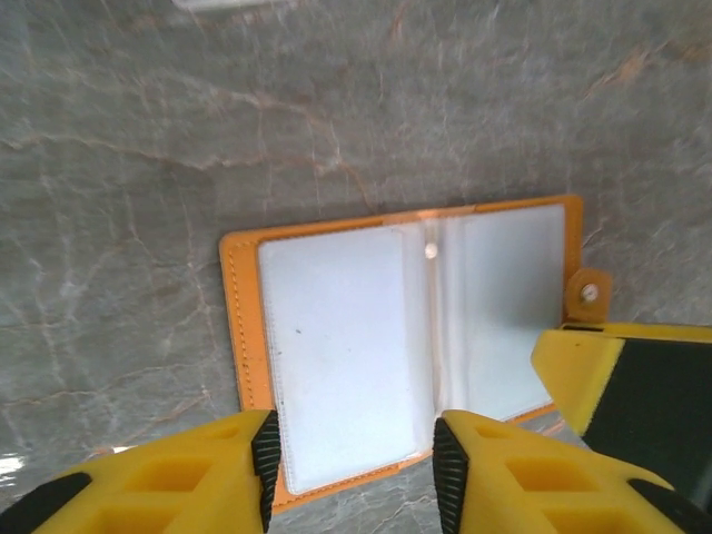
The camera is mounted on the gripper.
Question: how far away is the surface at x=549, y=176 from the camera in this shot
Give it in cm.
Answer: 19.6 centimetres.

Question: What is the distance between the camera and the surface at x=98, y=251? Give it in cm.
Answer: 13.3 centimetres.

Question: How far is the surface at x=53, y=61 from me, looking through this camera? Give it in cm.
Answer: 12.2 centimetres.

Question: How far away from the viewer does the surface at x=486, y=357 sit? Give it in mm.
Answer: 185 millimetres.

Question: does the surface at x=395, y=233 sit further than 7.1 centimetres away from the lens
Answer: Yes.

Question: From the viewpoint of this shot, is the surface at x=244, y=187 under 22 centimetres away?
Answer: Yes.

